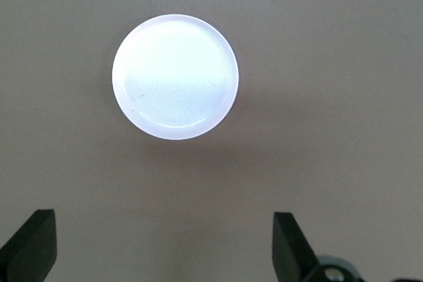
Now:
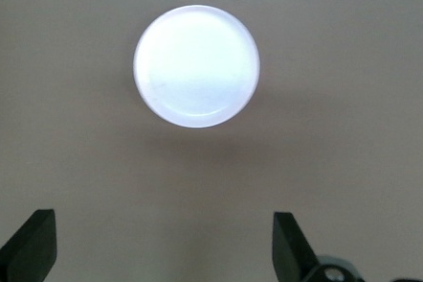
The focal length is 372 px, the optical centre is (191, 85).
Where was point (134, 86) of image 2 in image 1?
[112, 97]
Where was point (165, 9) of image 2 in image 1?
[143, 18]
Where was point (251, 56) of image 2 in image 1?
[231, 66]
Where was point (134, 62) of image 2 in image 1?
[112, 72]
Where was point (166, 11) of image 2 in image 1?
[144, 21]
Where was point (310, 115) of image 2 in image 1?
[292, 126]
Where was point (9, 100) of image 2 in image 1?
out of view
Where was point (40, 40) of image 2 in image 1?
[15, 49]
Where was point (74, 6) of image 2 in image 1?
[50, 14]
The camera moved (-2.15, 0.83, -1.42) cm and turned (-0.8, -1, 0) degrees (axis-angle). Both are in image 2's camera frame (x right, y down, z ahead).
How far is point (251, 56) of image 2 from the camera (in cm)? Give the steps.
Same point in image 1: (231, 66)
Lens distortion: small
Corrected for the turn = (231, 66) rotated by (0.8, 1, 0) degrees = (238, 61)
Parallax in x = 238 − 251 = -13 px
Pixels from centre = 238 − 191 = 47 px
Depth = (focal length × move right − pixels from centre × move ahead) ÷ parallax = (372 × (-2.15) − 47 × (-1.42)) ÷ (-13) = (-799.8 − (-66.74)) ÷ (-13) = -733.06 ÷ (-13) = 56.4 cm
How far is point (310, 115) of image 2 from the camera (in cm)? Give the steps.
Same point in image 1: (292, 126)
Lens distortion: small
Corrected for the turn = (292, 126) rotated by (0.8, 1, 0) degrees = (299, 121)
Parallax in x = 299 − 310 = -11 px
Pixels from centre = 299 − 191 = 108 px
Depth = (focal length × move right − pixels from centre × move ahead) ÷ parallax = (372 × (-2.15) − 108 × (-1.42)) ÷ (-11) = (-799.8 − (-153.36)) ÷ (-11) = -646.44 ÷ (-11) = 58.8 cm
